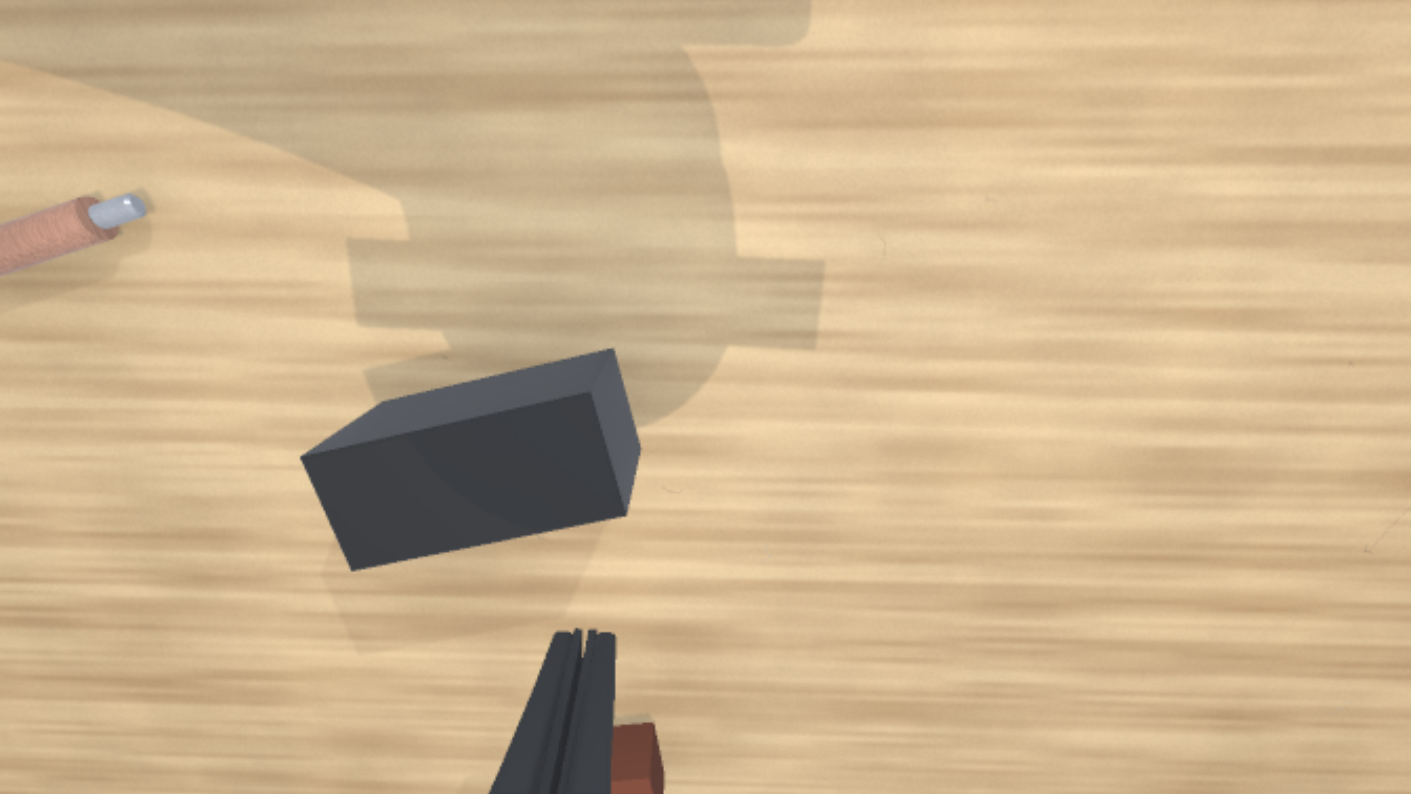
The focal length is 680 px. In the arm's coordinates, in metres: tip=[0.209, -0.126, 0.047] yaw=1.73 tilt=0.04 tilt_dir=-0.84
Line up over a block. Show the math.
Block: at (479, 463)
Where the gripper would land: (634, 451)
Error right in the image ≈ -0.028 m
Error up in the image ≈ 0.013 m
Image right, in the arm's axes = (cos(yaw), sin(yaw)) = (cos(1.73), sin(1.73)) = (-0.159, 0.987)
Image up, in the arm's axes = (-sin(yaw), cos(yaw)) = (-0.987, -0.159)
Move = error right × image right + error up × image up = -0.028 × (-0.159, 0.987) + 0.013 × (-0.987, -0.159) = (-0.008, -0.030) m
Target = tip + move = (0.209, -0.126) + (-0.008, -0.030) = (0.201, -0.156) m
Distance to move = √((-0.008)² + (-0.030)²) = 0.031 m
Lined up before the move (within 0.02 m)? 0.031 ≥ 0.02, so no
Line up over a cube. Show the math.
Cube: at (637, 782)
Where the gripper would land: (634, 451)
Error right in the image ≈ 0.004 m
Error up in the image ≈ -0.090 m
Image right, in the arm's axes = (cos(yaw), sin(yaw)) = (cos(1.73), sin(1.73)) = (-0.159, 0.987)
Image up, in the arm's axes = (-sin(yaw), cos(yaw)) = (-0.987, -0.159)
Move = error right × image right + error up × image up = 0.004 × (-0.159, 0.987) + (-0.090) × (-0.987, -0.159) = (0.088, 0.018) m
Target = tip + move = (0.209, -0.126) + (0.088, 0.018) = (0.297, -0.108) m
Distance to move = √(0.088² + 0.018²) = 0.090 m
Lined up before the move (within 0.02 m)? 0.090 ≥ 0.02, so no
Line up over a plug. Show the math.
Plug: at (36, 238)
Where the gripper would land: (634, 451)
Error right in the image ≈ -0.137 m
Error up in the image ≈ 0.049 m
Image right, in the arm's axes = (cos(yaw), sin(yaw)) = (cos(1.73), sin(1.73)) = (-0.159, 0.987)
Image up, in the arm's axes = (-sin(yaw), cos(yaw)) = (-0.987, -0.159)
Move = error right × image right + error up × image up = -0.137 × (-0.159, 0.987) + 0.049 × (-0.987, -0.159) = (-0.027, -0.143) m
Target = tip + move = (0.209, -0.126) + (-0.027, -0.143) = (0.182, -0.269) m
Distance to move = √((-0.027)² + (-0.143)²) = 0.146 m
Lined up before the move (within 0.02 m)? 0.146 ≥ 0.02, so no
